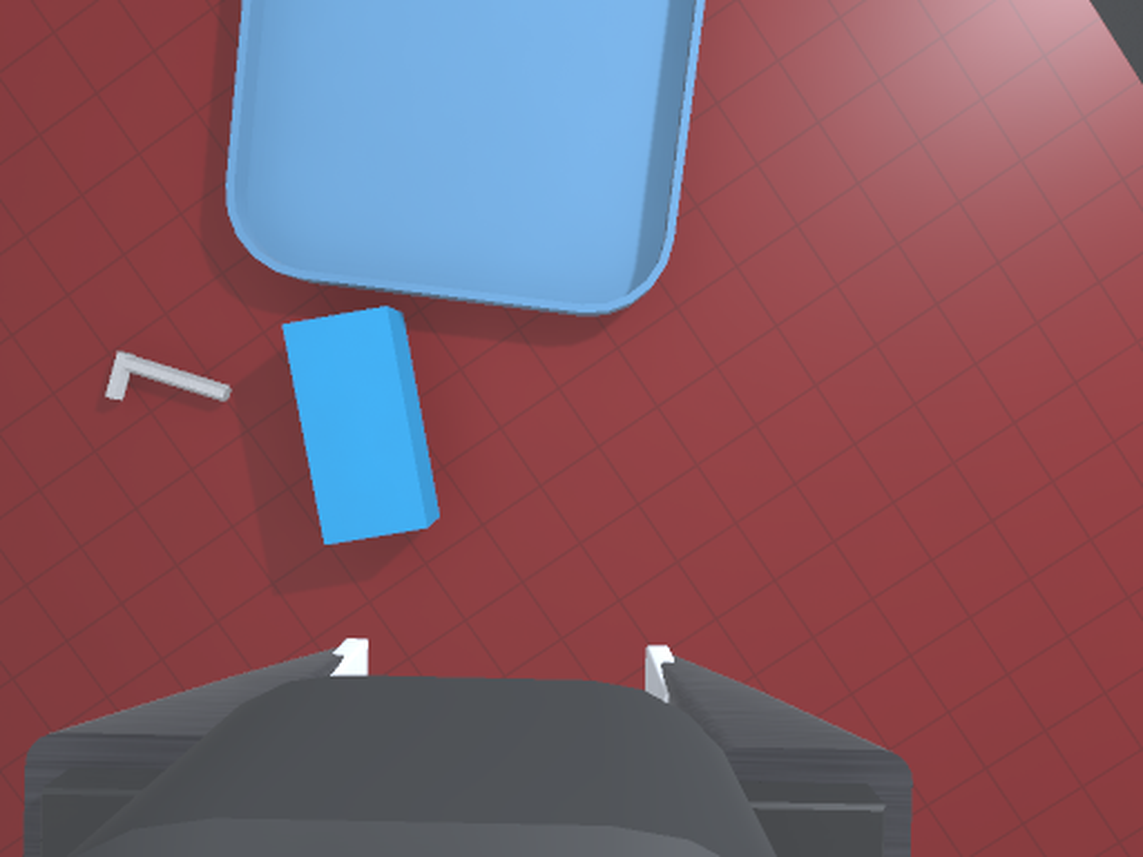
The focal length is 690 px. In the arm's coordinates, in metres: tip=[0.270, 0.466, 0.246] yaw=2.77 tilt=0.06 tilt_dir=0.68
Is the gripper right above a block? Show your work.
Block: pixel (362, 425)
Going straight down, the gripper lands at: (548, 510)
Offset right in the image ≈ -0.085 m
Offset up in the image ≈ 0.042 m
Image right, in the arm's axes = (cos(yaw), sin(yaw)) = (cos(2.77), sin(2.77)) = (-0.932, 0.363)
Image up, in the arm's axes = (-sin(yaw), cos(yaw)) = (-0.363, -0.932)
Move = offset right × image right + offset up × image up = -0.085 × (-0.932, 0.363) + 0.042 × (-0.363, -0.932) = (0.064, -0.070) m
New position = tip + move = (0.270, 0.466) + (0.064, -0.070) = (0.334, 0.396) m
Length of the move = √(0.064² + (-0.070)²) = 0.095 m
Lined up (within 0.02 m)? 0.095 ≥ 0.02, so no
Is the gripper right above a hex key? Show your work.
Hex key: pixel (164, 376)
Going straight down, the gripper lands at: (548, 510)
Offset right in the image ≈ -0.189 m
Offset up in the image ≈ 0.061 m
Image right, in the arm's axes = (cos(yaw), sin(yaw)) = (cos(2.77), sin(2.77)) = (-0.932, 0.363)
Image up, in the arm's axes = (-sin(yaw), cos(yaw)) = (-0.363, -0.932)
Move = offset right × image right + offset up × image up = -0.189 × (-0.932, 0.363) + 0.061 × (-0.363, -0.932) = (0.154, -0.125) m
New position = tip + move = (0.270, 0.466) + (0.154, -0.125) = (0.424, 0.341) m
Length of the move = √(0.154² + (-0.125)²) = 0.198 m
Lined up (within 0.02 m)? 0.198 ≥ 0.02, so no
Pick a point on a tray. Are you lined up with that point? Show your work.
Tray: pixel (465, 146)
Going straight down, the gripper lands at: (548, 510)
Offset right in the image ≈ -0.045 m
Offset up in the image ≈ 0.176 m
Image right, in the arm's axes = (cos(yaw), sin(yaw)) = (cos(2.77), sin(2.77)) = (-0.932, 0.363)
Image up, in the arm's axes = (-sin(yaw), cos(yaw)) = (-0.363, -0.932)
Move = offset right × image right + offset up × image up = -0.045 × (-0.932, 0.363) + 0.176 × (-0.363, -0.932) = (-0.022, -0.180) m
New position = tip + move = (0.270, 0.466) + (-0.022, -0.180) = (0.248, 0.286) m
Length of the move = √((-0.022)² + (-0.180)²) = 0.181 m
Lined up (within 0.02 m)? 0.181 ≥ 0.02, so no
